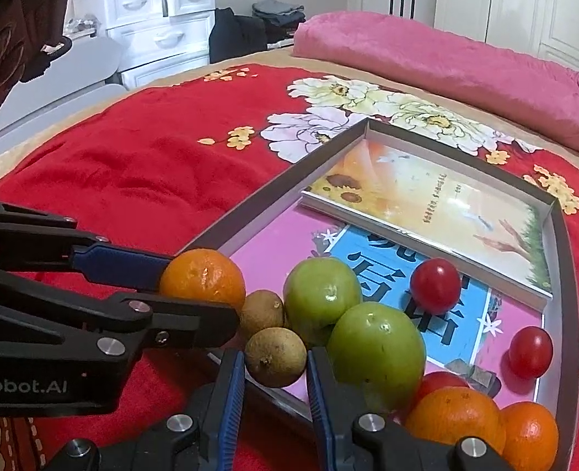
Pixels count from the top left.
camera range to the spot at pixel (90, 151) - 0.32 metres.
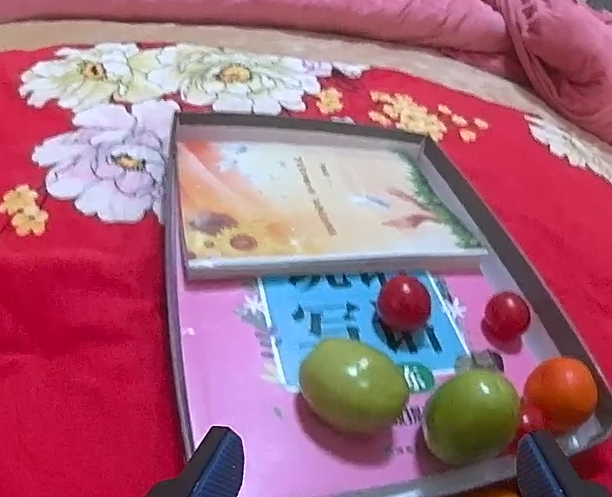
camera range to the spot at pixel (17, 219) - 0.25 metres.
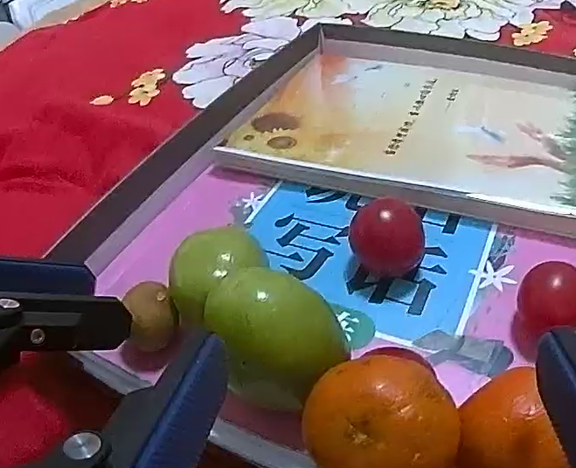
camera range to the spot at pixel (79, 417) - 0.19 metres.
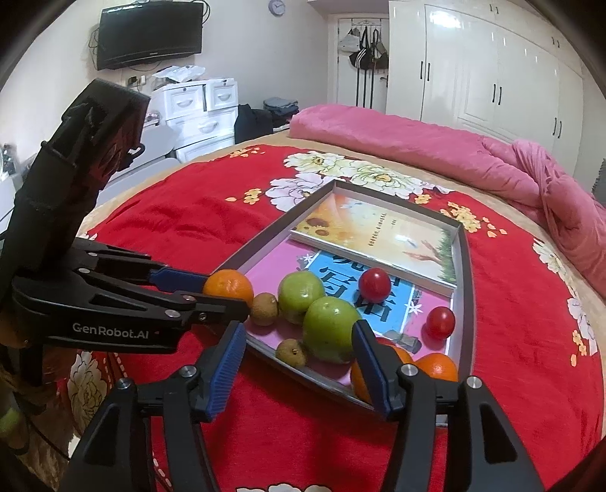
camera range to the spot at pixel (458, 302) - 0.20 metres.
